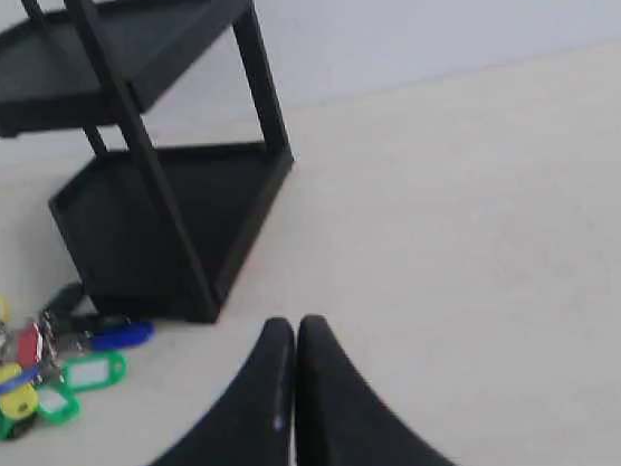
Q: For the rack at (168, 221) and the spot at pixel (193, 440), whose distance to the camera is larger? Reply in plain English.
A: The rack at (168, 221).
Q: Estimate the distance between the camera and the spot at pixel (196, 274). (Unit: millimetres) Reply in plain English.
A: Looks like 392 mm.
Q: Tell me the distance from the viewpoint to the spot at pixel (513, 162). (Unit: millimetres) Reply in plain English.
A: Approximately 504 mm.
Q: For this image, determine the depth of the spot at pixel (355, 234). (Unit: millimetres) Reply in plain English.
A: Estimated at 471 mm.
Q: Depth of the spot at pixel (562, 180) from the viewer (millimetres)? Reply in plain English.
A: Approximately 468 mm.
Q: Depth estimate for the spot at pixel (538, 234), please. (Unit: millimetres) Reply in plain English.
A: I'd say 422 mm.
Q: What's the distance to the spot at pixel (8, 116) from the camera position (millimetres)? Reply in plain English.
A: Approximately 342 mm.
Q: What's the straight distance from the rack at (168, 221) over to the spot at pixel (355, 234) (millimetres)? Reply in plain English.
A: Close to 170 mm.
